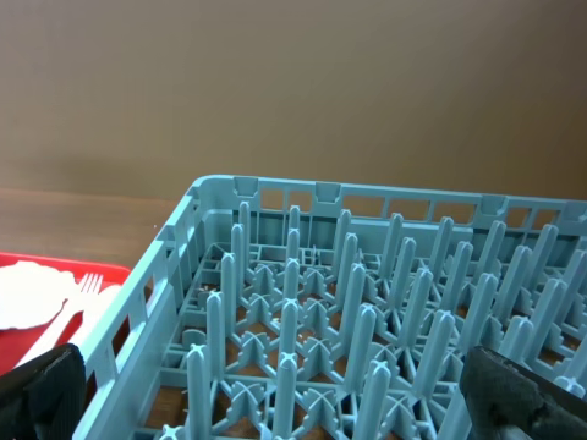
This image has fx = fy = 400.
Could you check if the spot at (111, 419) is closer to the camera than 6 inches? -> no
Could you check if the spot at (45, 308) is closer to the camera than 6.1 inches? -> no
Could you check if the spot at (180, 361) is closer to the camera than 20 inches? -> yes
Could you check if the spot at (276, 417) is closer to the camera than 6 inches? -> no
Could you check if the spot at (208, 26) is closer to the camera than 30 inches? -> yes
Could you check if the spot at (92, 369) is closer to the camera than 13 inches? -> yes
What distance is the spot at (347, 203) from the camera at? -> approximately 20 inches
